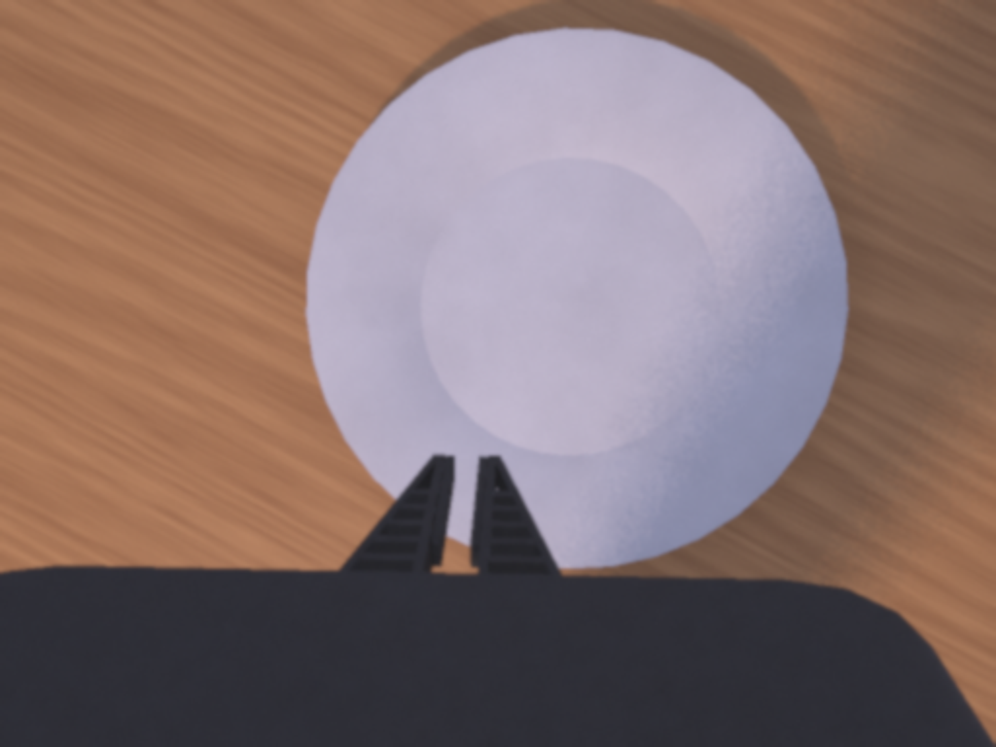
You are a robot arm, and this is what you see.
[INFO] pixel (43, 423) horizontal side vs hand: Left
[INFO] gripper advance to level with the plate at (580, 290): 6.6 inches
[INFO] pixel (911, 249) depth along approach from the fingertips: 6.5 inches
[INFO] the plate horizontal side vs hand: Right
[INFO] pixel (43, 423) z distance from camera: 13.8 inches
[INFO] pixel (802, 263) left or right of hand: Right
